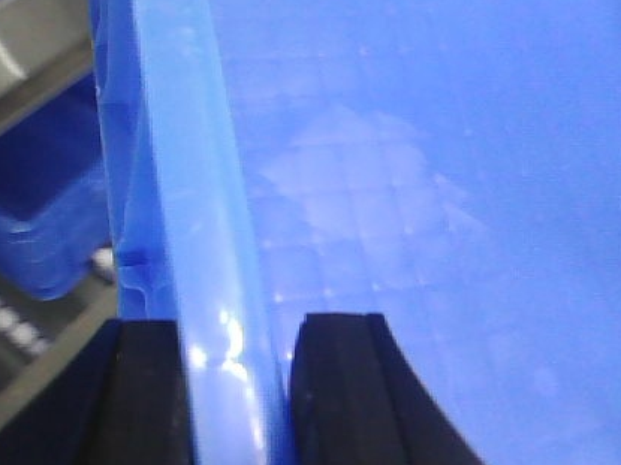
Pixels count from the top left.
The real-world distance between the surface at (x=163, y=235) and the surface at (x=505, y=389) is approximately 0.225 m.
The distance of the surface at (x=27, y=82) from the surface at (x=232, y=231) is about 0.428 m.
Between the surface at (x=359, y=160) and the surface at (x=27, y=82), the more distant from the lens is the surface at (x=27, y=82).
The straight-line distance between the surface at (x=436, y=210) and the surface at (x=359, y=160) is 0.039 m.
From the lens, the surface at (x=449, y=453) is about 0.087 m away.
For the surface at (x=436, y=210) versus the surface at (x=232, y=231), closer to the camera is the surface at (x=232, y=231).
In this image, the depth of the surface at (x=163, y=235) is roughly 0.115 m.
The distance from the camera to the surface at (x=505, y=389) is 0.308 m.
